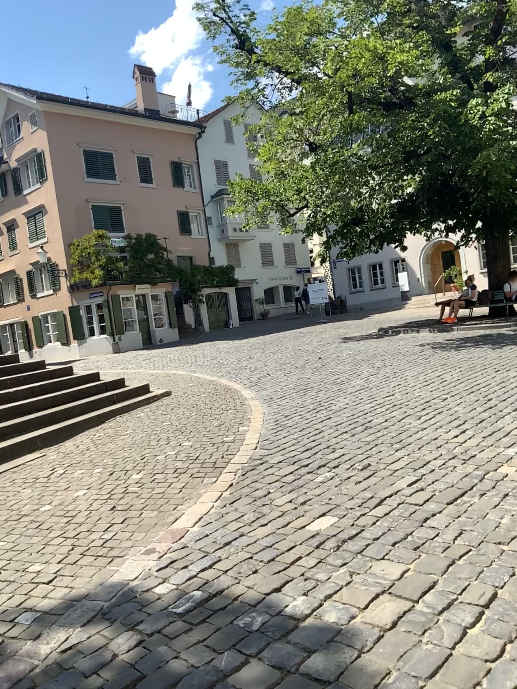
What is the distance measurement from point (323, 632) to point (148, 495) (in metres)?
2.23

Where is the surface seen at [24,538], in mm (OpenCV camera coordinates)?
(-1478, 1230, 3604)

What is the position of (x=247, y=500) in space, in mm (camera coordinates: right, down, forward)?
(-80, 1072, 3887)

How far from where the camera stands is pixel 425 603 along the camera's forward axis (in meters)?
2.36

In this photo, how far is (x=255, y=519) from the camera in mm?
3531

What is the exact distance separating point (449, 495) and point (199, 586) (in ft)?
5.32

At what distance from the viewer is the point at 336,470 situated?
4.20 metres

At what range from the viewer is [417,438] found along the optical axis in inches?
185

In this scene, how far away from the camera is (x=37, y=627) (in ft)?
8.59

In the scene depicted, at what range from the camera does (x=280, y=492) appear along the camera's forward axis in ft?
12.9

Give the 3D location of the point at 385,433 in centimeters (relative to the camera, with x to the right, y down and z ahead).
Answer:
(109, 79, 499)

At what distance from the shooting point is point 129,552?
333 centimetres

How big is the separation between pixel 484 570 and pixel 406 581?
1.15 ft

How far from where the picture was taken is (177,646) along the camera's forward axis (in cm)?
230

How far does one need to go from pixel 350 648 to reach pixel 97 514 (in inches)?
91.3

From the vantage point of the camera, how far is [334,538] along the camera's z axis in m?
3.10
